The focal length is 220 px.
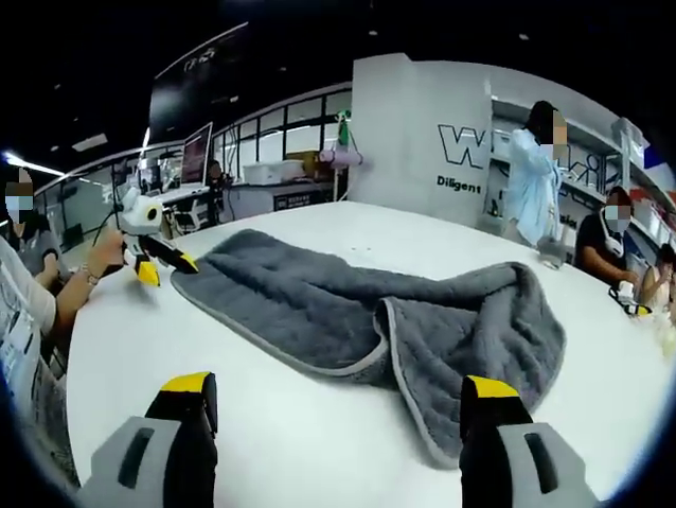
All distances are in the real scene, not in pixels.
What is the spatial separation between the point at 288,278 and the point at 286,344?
0.353ft

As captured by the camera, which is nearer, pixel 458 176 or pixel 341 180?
pixel 458 176

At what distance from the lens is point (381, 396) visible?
0.164 m

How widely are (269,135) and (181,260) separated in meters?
4.851

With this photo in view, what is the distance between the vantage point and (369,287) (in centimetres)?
26.8

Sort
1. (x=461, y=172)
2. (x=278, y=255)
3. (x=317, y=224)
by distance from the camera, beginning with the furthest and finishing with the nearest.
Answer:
(x=461, y=172) → (x=317, y=224) → (x=278, y=255)

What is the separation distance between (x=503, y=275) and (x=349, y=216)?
0.602 metres

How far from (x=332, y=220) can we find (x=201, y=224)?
6.615ft

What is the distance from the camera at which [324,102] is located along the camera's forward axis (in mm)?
3304

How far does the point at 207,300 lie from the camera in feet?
0.900

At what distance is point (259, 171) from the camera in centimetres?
210.9

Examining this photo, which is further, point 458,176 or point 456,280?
point 458,176

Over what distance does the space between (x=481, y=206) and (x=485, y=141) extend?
746mm

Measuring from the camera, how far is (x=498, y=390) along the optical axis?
6.5 centimetres

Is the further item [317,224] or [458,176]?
[458,176]

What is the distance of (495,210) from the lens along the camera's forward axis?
168.4 centimetres

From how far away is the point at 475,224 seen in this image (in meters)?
2.147

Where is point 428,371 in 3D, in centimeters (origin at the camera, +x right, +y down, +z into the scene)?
(8.1, 10.3, 16.6)

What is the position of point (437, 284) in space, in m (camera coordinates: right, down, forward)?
(0.125, 0.037, 0.261)

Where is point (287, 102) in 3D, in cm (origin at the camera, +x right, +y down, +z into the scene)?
(-99.8, -306.4, 364.5)

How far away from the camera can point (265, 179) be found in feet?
6.921

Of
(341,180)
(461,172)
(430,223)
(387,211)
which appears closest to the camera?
(430,223)

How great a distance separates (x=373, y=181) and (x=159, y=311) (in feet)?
8.687
